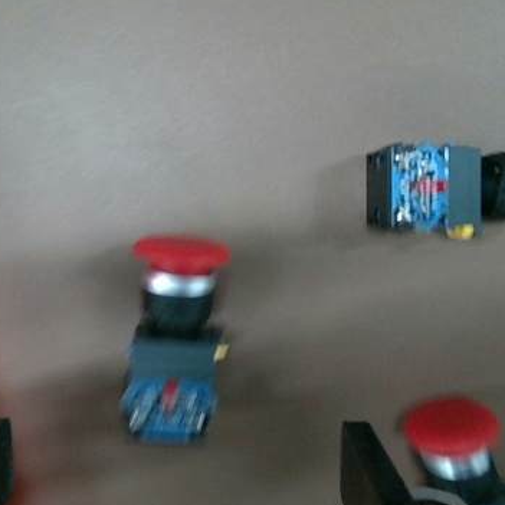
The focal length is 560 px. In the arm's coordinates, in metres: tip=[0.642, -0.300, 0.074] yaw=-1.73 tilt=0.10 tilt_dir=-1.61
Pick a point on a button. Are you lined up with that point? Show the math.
Button: at (177, 338)
Going straight down, the gripper lands at: (172, 368)
Error right in the picture ≈ 0.002 m
Error up in the picture ≈ 0.011 m
Picture right, in the arm's axes = (cos(yaw), sin(yaw)) = (cos(-1.73), sin(-1.73)) = (-0.159, -0.987)
Picture up, in the arm's axes = (-sin(yaw), cos(yaw)) = (0.987, -0.159)
Move = error right × picture right + error up × picture up = 0.002 × (-0.159, -0.987) + 0.011 × (0.987, -0.159) = (0.011, -0.004) m
Target = tip + move = (0.642, -0.300) + (0.011, -0.004) = (0.653, -0.304) m
Length of the move = √(0.011² + (-0.004)²) = 0.012 m
Lined up (within 0.02 m)? 0.012 < 0.02, so yes
